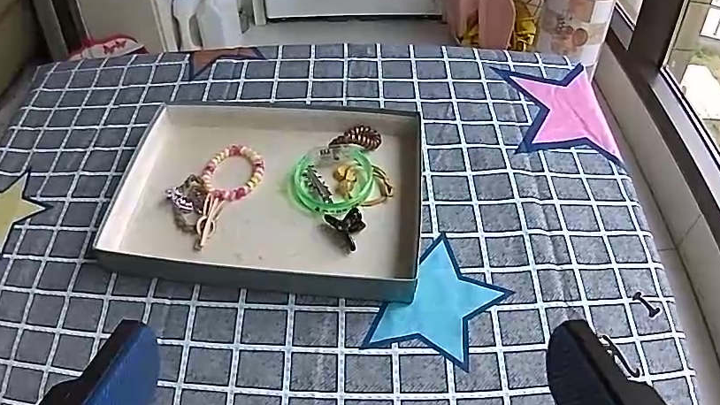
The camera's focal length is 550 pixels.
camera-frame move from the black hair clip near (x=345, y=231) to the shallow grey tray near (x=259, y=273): 7.0 cm to the left, 3.1 cm down and 4.5 cm back
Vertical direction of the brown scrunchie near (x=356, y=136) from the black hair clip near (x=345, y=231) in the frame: up
